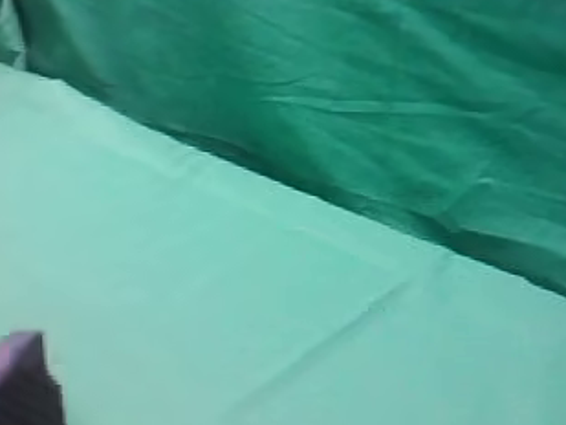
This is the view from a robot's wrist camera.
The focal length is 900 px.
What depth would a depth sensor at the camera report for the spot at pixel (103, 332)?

52.2 cm

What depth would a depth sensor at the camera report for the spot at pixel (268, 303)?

54.6 cm

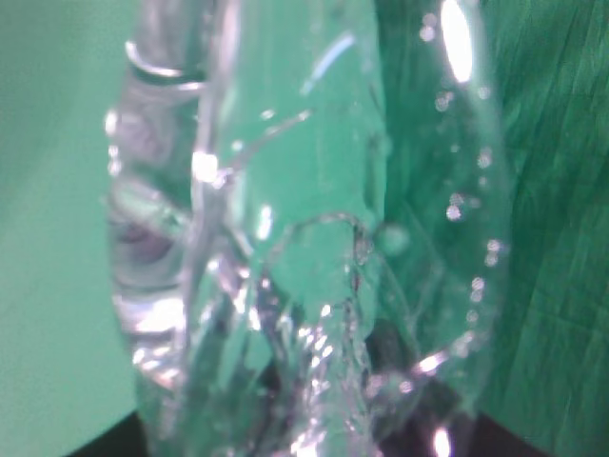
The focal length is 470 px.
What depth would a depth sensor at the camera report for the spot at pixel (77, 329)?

23.0 cm

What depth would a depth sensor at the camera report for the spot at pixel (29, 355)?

20.7 cm

